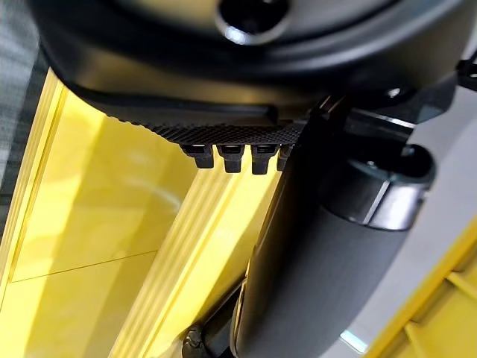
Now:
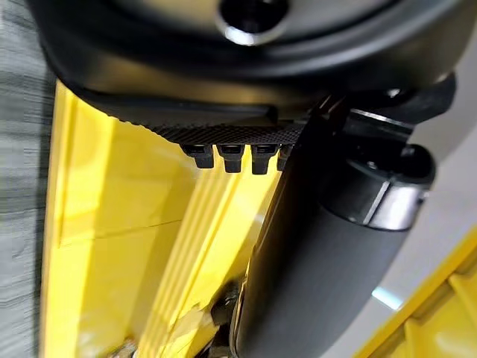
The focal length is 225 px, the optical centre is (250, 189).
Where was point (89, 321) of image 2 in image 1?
out of view
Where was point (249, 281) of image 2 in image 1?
on the gripper
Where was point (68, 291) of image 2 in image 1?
[14, 329]
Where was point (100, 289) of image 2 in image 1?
[49, 328]
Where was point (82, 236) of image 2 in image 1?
[37, 269]
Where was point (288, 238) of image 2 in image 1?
on the gripper
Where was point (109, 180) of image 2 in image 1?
[75, 210]
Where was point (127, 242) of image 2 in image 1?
[87, 276]
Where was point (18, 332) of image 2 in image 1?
out of view
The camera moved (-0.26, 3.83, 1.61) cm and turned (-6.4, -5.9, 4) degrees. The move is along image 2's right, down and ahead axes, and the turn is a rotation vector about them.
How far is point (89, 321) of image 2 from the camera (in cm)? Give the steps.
Match in image 1: out of view, so can't triangulate
Depth ~ 74.3 cm
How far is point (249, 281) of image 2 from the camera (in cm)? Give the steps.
Match in image 1: it moves with the camera, so can't triangulate
Depth ~ 9.2 cm
